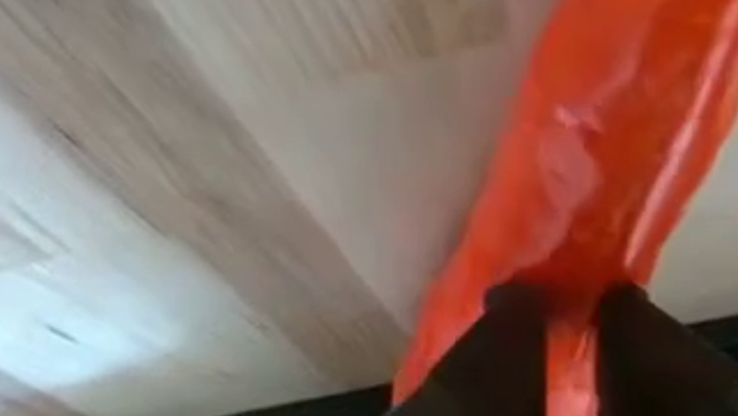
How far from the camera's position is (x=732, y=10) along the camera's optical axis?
3.13 inches

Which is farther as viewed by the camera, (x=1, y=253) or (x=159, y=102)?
(x=1, y=253)

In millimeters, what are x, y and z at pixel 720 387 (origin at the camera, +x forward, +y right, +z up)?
(68, 34, -17)

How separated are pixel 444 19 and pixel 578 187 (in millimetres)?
30

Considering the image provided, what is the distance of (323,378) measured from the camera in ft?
0.62

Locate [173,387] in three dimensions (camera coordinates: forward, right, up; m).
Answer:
(0.192, -0.046, -0.043)

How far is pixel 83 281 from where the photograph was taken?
155 millimetres

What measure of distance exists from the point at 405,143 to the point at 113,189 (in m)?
0.05

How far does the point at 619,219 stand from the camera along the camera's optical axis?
9.4 cm

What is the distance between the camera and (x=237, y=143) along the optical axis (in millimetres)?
125

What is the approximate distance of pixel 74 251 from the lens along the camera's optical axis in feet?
0.48

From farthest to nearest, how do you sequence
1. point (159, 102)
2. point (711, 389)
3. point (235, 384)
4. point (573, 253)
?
point (235, 384) → point (159, 102) → point (573, 253) → point (711, 389)

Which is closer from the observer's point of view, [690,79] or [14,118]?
[690,79]

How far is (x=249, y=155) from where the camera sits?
0.415 ft

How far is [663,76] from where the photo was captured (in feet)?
0.28

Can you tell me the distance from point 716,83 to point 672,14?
0.01 meters

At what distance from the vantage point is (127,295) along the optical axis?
16.0cm

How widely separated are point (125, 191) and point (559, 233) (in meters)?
0.08

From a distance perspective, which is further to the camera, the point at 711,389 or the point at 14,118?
the point at 14,118

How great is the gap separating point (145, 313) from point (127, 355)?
0.02 meters

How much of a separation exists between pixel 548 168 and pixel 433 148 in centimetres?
3.1

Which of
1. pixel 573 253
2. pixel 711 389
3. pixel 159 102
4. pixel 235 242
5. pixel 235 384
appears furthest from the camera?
pixel 235 384

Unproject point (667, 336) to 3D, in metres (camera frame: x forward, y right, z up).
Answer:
(0.081, 0.034, -0.015)
